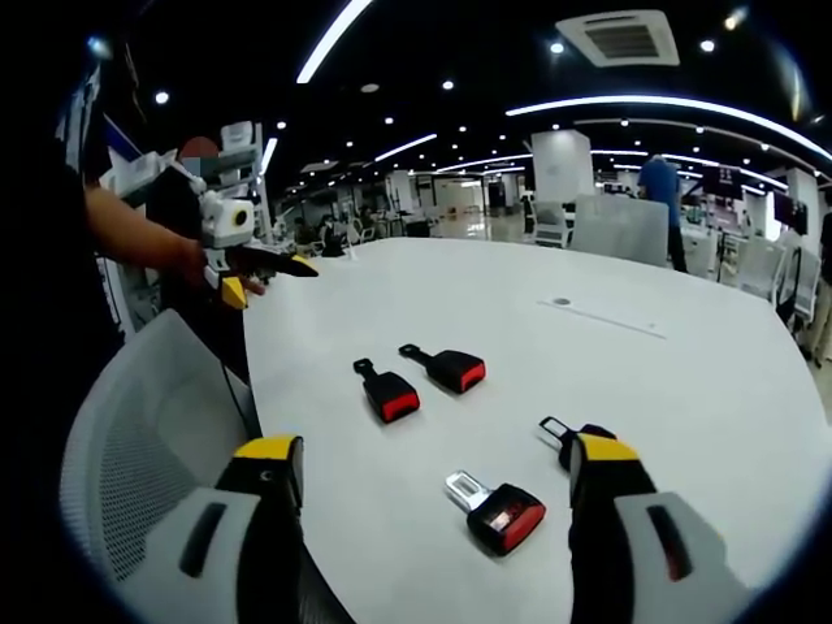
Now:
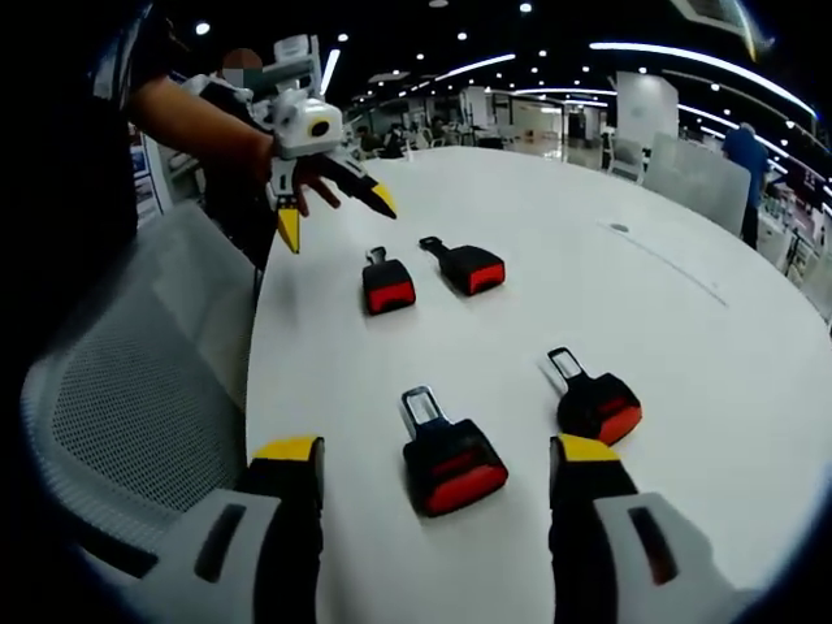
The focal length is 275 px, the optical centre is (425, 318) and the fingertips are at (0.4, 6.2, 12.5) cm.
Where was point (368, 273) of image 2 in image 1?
[371, 388]
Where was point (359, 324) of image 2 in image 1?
[378, 433]
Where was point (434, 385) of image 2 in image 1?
[465, 467]
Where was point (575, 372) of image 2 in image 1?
[563, 431]
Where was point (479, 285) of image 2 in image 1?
[467, 383]
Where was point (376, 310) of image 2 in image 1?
[388, 419]
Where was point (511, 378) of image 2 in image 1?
[516, 450]
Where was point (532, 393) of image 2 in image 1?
[535, 456]
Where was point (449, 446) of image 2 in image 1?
[500, 503]
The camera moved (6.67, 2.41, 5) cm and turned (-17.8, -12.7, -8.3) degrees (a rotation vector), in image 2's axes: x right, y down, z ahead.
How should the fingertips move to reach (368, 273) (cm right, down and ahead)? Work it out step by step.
Same point in image 1: (371, 388)
Lens distortion: small
With the camera's turn undone = (371, 388) rotated by (17.8, 12.7, 8.3) degrees = (431, 297)
Shift in x = 431 - 368 = 63 px
Pixels from centre = 431 - 425 = 6 px
Depth = (focal length * move right - pixels from centre * move ahead) / shift = (275 * 6.67 - 6 * 5) / 63 = (1834.25 - 30) / 63 = 1804.25 / 63 = 28.6 cm
Right of the camera: about -6.1 cm
Down from the camera: about -4.8 cm
Offset = (right, down, depth) - fingertips = (-6.1, -4.8, 28.6) - (0.4, 6.2, 12.5) = (-6.5, -11.0, 16.1) cm
Between the fingers? no
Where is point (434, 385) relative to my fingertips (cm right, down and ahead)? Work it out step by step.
Same point in image 1: (465, 467)
Lens distortion: large, but it mostly cancels out here
With the camera's turn undone = (465, 467) rotated by (17.8, 12.7, 8.3) degrees = (507, 382)
Shift in x = 507 - 434 = 73 px
Pixels from centre = 507 - 425 = 82 px
Depth = (focal length * move right - pixels from centre * move ahead) / shift = (275 * 6.67 - 82 * 5) / 73 = (1834.25 - 410) / 73 = 1424.25 / 73 = 19.5 cm
Right of the camera: about 0.6 cm
Down from the camera: about 4.9 cm
Offset = (right, down, depth) - fingertips = (0.6, 4.9, 19.5) - (0.4, 6.2, 12.5) = (0.2, -1.3, 7.0) cm
Between the fingers? no
